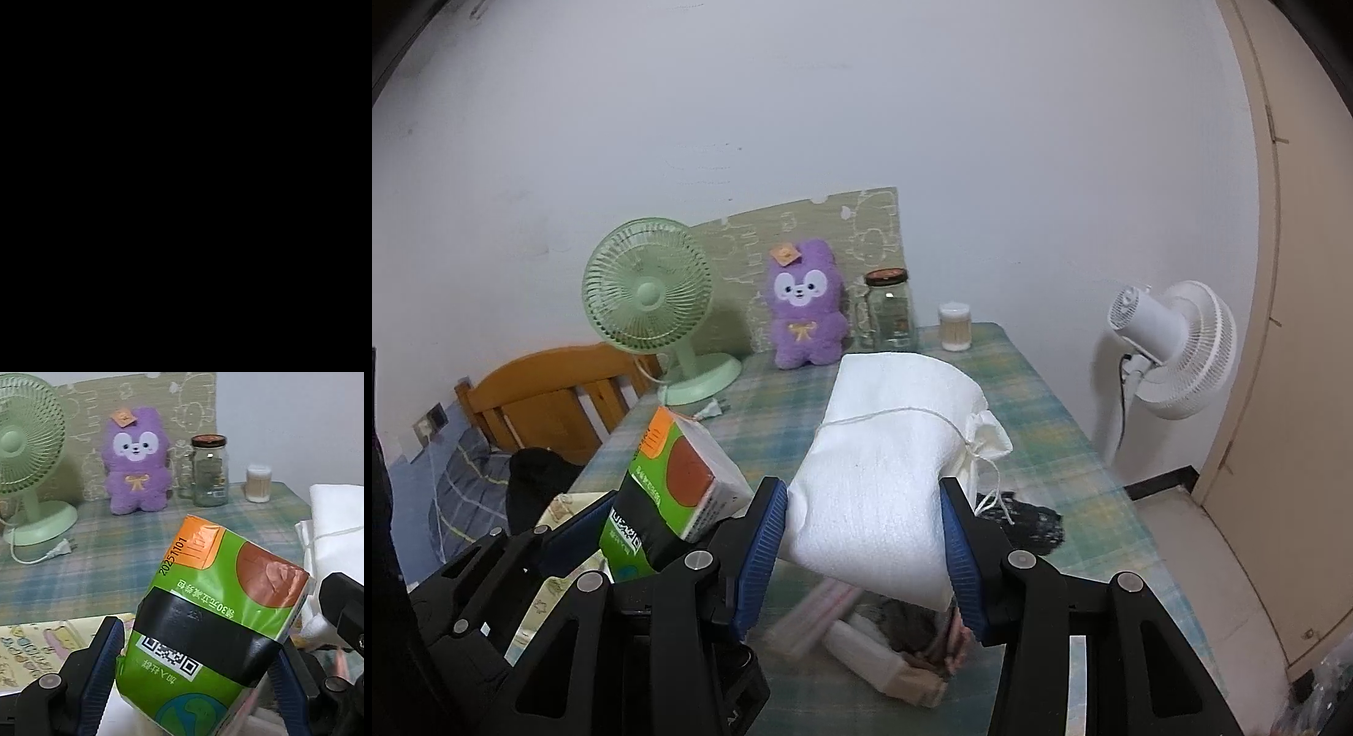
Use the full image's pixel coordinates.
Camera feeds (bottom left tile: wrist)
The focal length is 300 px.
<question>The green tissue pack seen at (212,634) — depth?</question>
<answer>9.7 centimetres</answer>
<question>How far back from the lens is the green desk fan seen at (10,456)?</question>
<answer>41.5 centimetres</answer>
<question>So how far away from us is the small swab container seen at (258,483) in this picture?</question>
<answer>61.2 centimetres</answer>
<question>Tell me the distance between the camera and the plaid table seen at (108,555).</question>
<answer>49.7 centimetres</answer>
